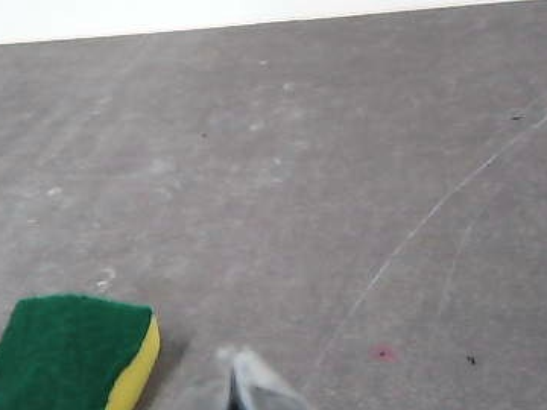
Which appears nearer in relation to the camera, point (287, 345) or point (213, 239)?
point (287, 345)

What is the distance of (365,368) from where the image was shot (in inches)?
11.75

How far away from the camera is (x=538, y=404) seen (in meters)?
0.273

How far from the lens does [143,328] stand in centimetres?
29.0

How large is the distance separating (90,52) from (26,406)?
566 mm

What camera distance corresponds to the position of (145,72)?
673mm

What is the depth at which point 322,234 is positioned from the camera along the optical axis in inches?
15.42

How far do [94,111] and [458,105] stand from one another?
302 millimetres

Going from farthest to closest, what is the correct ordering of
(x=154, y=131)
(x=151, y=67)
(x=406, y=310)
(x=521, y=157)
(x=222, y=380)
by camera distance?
(x=151, y=67) → (x=154, y=131) → (x=521, y=157) → (x=406, y=310) → (x=222, y=380)

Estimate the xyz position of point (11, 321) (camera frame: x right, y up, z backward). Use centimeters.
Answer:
(-11.8, -5.2, -30.0)

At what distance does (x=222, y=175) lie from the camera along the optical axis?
468 mm

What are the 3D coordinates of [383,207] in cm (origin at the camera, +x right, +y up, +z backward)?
(6.5, -0.2, -41.1)

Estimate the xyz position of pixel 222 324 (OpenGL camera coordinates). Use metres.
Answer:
(-0.025, -0.059, -0.333)

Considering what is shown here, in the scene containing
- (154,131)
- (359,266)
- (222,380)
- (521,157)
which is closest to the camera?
(222,380)

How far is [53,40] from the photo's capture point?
2.664ft

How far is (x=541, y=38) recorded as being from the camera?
0.624 m

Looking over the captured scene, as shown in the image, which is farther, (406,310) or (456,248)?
(456,248)

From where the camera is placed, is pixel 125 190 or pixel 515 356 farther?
pixel 125 190

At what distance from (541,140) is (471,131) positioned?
0.045 m

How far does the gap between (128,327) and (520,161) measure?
27.4 centimetres

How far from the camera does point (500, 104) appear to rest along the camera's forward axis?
51.8 centimetres

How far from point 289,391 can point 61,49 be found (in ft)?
1.974

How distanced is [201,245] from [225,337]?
0.084 meters
